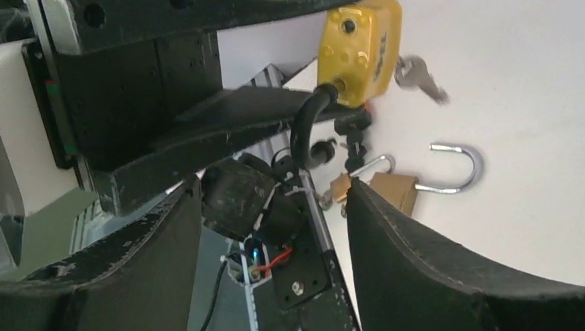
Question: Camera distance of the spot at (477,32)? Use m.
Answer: 0.497 meters.

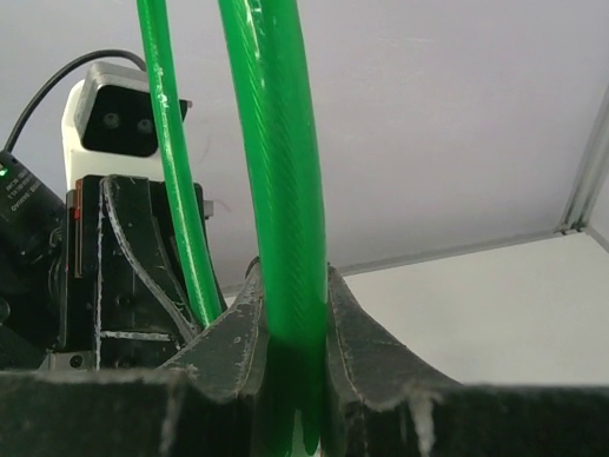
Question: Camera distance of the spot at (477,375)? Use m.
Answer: 0.652 meters.

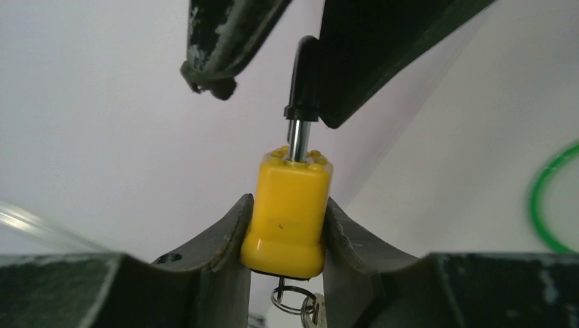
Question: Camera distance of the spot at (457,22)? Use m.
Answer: 0.086 meters.

